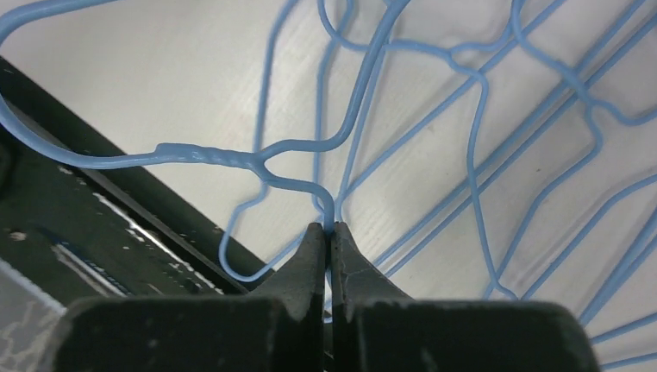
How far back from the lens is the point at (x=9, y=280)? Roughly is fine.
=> 33 cm
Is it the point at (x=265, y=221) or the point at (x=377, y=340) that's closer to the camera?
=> The point at (x=377, y=340)
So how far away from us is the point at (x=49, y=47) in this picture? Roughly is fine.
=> 27 cm
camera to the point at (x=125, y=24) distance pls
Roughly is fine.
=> 25 cm
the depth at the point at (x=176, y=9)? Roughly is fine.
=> 24 cm
